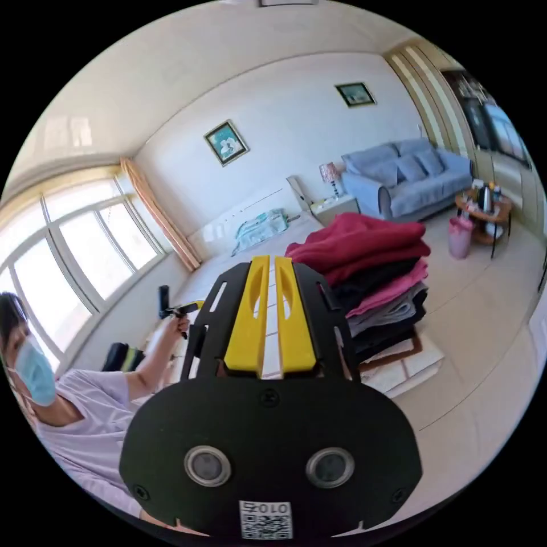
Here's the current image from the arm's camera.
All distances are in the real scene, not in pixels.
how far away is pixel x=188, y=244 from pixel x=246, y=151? 1.90 m
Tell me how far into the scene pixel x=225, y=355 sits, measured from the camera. 0.06 m
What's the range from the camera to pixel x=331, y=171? 1.90 m
